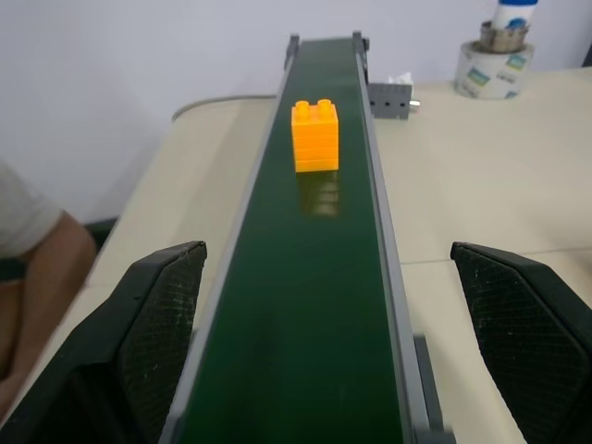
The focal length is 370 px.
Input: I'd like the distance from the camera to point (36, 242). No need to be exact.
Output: 0.60 metres.
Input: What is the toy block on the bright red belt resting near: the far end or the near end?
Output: The far end, but the belt is dark green, not red.
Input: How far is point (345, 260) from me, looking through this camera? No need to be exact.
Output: 0.18 metres.
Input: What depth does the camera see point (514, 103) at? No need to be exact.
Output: 0.49 metres.
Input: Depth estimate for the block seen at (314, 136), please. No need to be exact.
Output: 0.23 metres.
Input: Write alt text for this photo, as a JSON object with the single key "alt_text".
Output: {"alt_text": "An orange toy block stands on a dark green conveyor belt on a pale table, seen between two black gripper fingers."}
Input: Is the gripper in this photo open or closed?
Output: Open
